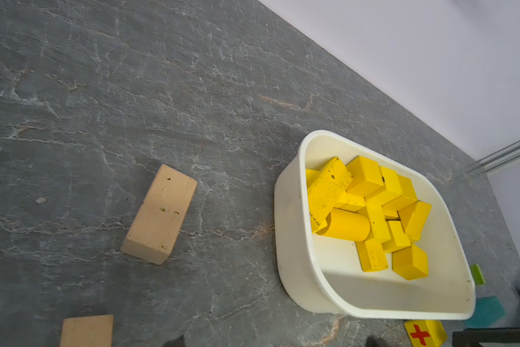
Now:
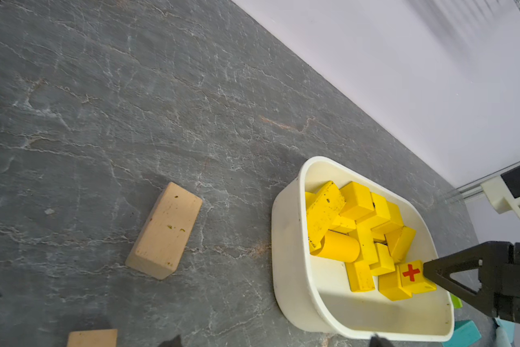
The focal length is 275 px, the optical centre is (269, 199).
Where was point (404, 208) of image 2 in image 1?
[417, 182]
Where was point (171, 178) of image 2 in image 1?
[166, 162]
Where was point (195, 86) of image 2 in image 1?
[188, 67]
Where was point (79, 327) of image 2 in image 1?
[75, 314]
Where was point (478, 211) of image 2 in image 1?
[502, 184]
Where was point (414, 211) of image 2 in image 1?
[429, 186]
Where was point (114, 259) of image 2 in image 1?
[110, 245]
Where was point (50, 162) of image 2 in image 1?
[40, 151]
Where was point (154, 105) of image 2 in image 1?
[146, 88]
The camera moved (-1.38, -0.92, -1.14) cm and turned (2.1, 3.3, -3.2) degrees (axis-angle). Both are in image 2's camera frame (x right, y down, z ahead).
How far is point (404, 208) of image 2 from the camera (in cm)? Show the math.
In image 1: (417, 182)
Lens distortion: small
Corrected for the turn = (417, 182) rotated by (-2.1, -3.3, 3.2) degrees = (397, 200)
Disparity in y = 200 - 208 = -8 px, too small to triangulate
Estimated depth ≈ 37.3 cm
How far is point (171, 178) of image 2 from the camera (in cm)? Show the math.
In image 1: (166, 162)
Lens distortion: small
Corrected for the turn = (166, 162) rotated by (-2.1, -3.3, 3.2) degrees = (150, 165)
Disparity in x = 150 - 171 = -21 px
Pixels from centre = 150 - 269 = -119 px
Depth = (focal length * move right - pixels from centre * move ahead) / disparity = (275 * (-1.38) - (-119) * (-1.14)) / (-21) = (-379.5 - 135.66) / (-21) = -515.16 / (-21) = 24.5 cm
